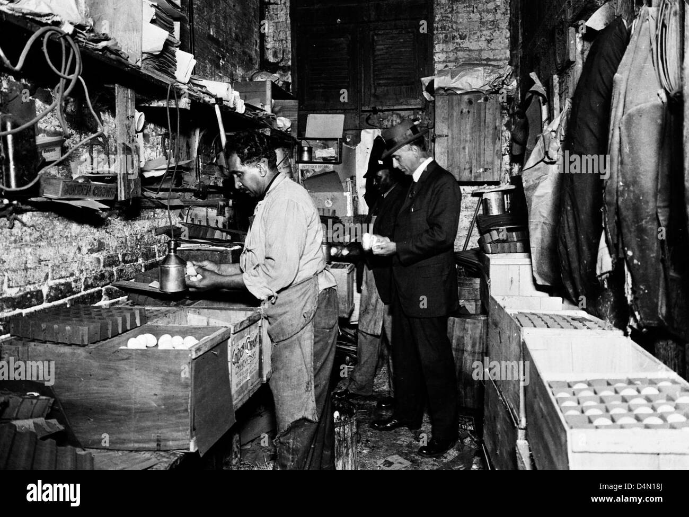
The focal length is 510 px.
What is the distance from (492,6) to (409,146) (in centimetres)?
306

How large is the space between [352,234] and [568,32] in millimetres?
2653

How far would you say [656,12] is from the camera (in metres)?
2.27

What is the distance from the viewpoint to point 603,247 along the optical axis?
251cm

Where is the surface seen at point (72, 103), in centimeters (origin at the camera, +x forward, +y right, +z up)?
(268, -144, 82)

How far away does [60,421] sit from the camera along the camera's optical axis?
5.96ft

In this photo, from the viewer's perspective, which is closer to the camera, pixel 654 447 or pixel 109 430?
pixel 654 447

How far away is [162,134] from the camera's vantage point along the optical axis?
368cm

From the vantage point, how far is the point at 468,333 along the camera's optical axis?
408cm

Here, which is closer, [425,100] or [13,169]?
[13,169]

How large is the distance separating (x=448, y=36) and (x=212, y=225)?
143 inches

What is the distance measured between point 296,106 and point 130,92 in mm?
2896

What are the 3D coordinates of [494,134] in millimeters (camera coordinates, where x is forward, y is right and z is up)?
(5516, 1639, 1350)

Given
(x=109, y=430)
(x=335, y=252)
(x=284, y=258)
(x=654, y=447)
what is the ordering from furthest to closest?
(x=335, y=252), (x=284, y=258), (x=109, y=430), (x=654, y=447)

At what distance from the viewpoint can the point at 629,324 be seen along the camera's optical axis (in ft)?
7.91

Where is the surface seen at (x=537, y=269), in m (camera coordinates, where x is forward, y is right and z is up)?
(3.54, 1.35, -0.08)

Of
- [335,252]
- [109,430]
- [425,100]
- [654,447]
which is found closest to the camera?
[654,447]

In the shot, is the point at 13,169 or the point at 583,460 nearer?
the point at 583,460

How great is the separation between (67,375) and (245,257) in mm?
1174

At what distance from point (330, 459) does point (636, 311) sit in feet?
5.98

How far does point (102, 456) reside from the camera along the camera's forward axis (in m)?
1.88

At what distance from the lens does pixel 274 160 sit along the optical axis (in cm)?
281

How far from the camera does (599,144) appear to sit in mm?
2650
